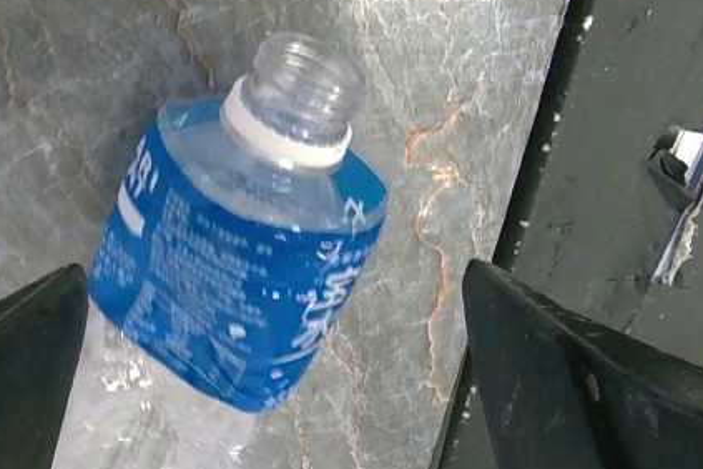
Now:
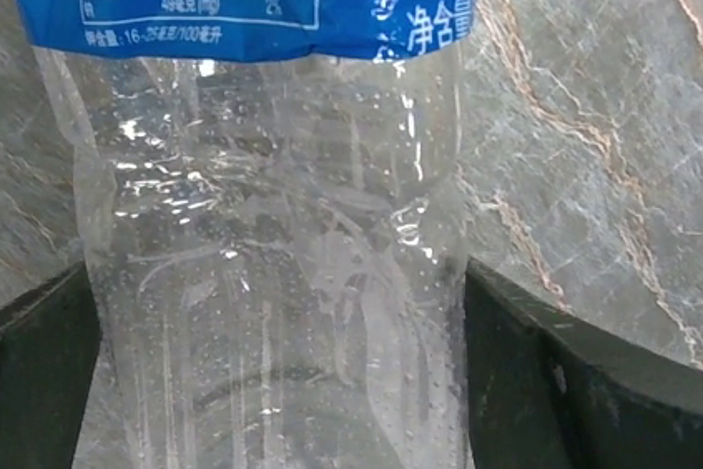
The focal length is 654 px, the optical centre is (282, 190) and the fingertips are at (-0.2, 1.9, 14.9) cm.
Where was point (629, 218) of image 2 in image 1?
[354, 411]
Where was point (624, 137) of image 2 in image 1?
[370, 376]
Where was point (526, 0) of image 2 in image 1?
[350, 306]
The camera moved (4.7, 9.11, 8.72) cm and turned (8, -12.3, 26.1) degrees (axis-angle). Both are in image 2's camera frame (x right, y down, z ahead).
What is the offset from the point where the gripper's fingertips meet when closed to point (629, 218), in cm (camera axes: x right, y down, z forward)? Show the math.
In image 1: (354, 411)
Lens distortion: small
With the camera's turn undone = (354, 411) rotated by (-8, 12.3, -26.1) degrees = (632, 438)
Shift in y = 438 - 218 = 220 px
Pixels from centre = 438 - 190 = 248 px
Depth = (focal length * move down - pixels from centre * move ahead) / shift = (654 * 9.11 - 248 * 8.72) / 220 = (5957.94 - 2162.56) / 220 = 3795.38 / 220 = 17.3 cm
Right of the camera = (x - centre x) * depth / focal length = (629 - 282) * 17.3 / 654 = 9.2 cm
Down from the camera = (y - centre y) * depth / focal length = (218 - 190) * 17.3 / 654 = 0.7 cm
Offset = (right, down, depth) - fingertips = (9.2, 0.7, 17.3) - (-0.2, 1.9, 14.9) = (9.4, -1.2, 2.4) cm
Between the fingers? no
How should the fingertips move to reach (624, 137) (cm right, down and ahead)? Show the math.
In image 1: (370, 376)
Lens distortion: small
With the camera's turn undone = (370, 376) rotated by (-8, 12.3, -26.1) degrees = (629, 394)
Shift in y = 394 - 137 = 257 px
Pixels from centre = 394 - 190 = 204 px
Depth = (focal length * move down - pixels from centre * move ahead) / shift = (654 * 9.11 - 204 * 8.72) / 257 = (5957.94 - 1778.88) / 257 = 4179.06 / 257 = 16.3 cm
Right of the camera = (x - centre x) * depth / focal length = (624 - 282) * 16.3 / 654 = 8.5 cm
Down from the camera = (y - centre y) * depth / focal length = (137 - 190) * 16.3 / 654 = -1.3 cm
Offset = (right, down, depth) - fingertips = (8.5, -1.3, 16.3) - (-0.2, 1.9, 14.9) = (8.7, -3.2, 1.4) cm
Between the fingers? no
